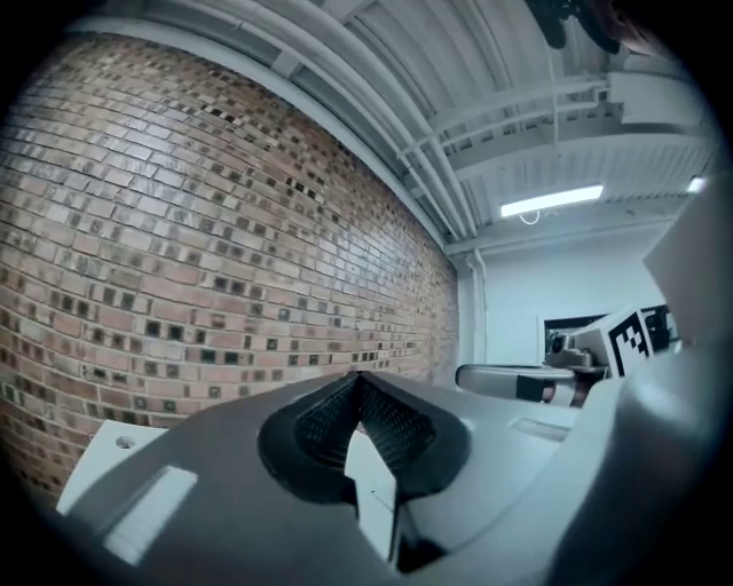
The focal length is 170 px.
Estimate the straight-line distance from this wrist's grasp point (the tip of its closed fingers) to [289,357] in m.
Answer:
0.64

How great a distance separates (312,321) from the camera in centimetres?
74.1

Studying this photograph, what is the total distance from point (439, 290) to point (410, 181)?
1.35 meters

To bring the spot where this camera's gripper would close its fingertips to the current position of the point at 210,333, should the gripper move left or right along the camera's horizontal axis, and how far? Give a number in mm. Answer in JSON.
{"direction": "left", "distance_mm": 487}

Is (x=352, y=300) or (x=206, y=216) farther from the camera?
(x=352, y=300)

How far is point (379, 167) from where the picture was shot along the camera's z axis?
52.04 inches

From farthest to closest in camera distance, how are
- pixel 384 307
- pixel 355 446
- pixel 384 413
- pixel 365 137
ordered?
1. pixel 365 137
2. pixel 384 307
3. pixel 355 446
4. pixel 384 413

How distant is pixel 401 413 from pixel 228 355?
2.103ft

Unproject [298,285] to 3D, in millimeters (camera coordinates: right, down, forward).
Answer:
(-257, -16, 710)

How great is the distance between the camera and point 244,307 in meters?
0.54

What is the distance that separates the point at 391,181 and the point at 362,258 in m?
0.94

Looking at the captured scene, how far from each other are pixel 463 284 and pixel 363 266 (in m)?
2.62

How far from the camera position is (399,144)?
4.027 feet

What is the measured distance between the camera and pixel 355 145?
1.11m

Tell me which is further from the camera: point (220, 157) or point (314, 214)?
point (314, 214)

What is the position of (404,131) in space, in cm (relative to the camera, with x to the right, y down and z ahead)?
(33.1, -115.4, 97.9)

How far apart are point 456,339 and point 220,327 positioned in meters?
2.98

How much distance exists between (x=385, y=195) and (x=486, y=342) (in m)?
2.48

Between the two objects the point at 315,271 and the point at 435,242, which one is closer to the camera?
the point at 315,271

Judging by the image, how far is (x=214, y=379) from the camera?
1.421 feet

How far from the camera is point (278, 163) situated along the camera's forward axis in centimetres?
67.3

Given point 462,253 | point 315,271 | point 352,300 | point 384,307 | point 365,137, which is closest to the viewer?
point 315,271

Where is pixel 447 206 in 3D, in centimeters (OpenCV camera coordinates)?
(97.8, -92.5, 170.4)

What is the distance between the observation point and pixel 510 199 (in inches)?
71.18

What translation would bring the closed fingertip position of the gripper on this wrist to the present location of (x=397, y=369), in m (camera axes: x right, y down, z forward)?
(0.276, 0.535, 1.085)

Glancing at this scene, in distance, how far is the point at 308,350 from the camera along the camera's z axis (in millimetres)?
709

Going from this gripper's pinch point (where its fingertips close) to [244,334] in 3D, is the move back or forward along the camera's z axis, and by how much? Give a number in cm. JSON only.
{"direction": "forward", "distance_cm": 42.2}
